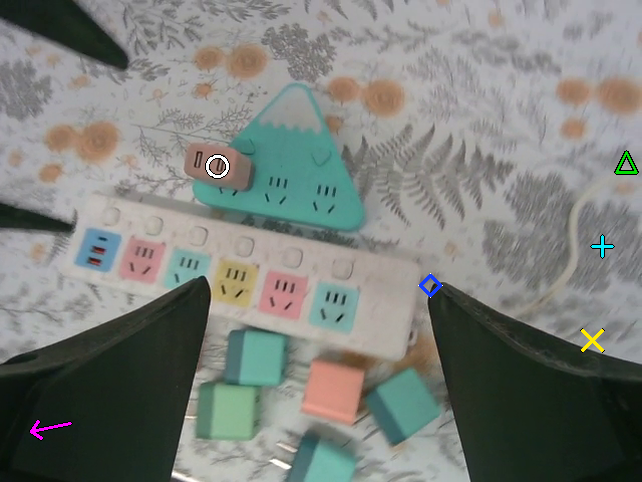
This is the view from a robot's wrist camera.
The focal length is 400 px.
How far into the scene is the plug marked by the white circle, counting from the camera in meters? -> 0.294
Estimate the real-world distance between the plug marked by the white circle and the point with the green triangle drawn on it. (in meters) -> 0.351
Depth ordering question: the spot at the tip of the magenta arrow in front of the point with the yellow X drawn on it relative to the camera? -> yes
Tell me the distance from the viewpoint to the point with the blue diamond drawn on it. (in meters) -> 0.336
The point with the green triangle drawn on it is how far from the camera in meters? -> 0.346
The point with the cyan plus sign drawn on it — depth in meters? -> 0.331
